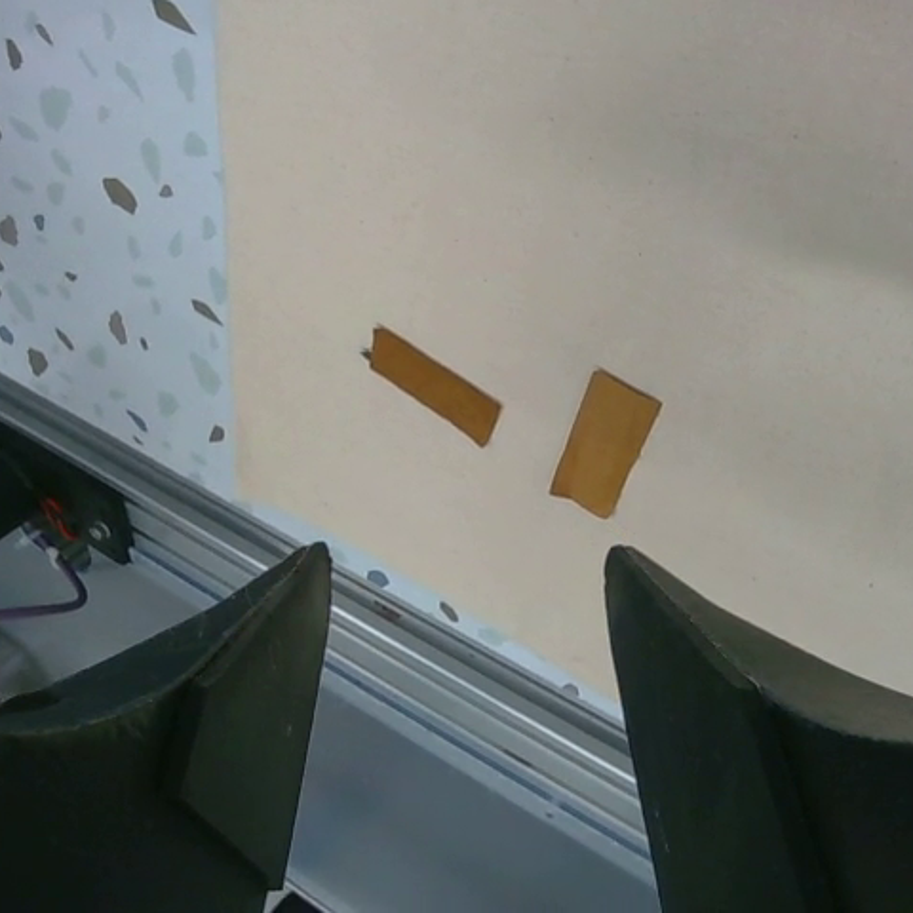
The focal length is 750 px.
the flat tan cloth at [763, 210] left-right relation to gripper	Right
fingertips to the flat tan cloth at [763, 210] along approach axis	92 mm
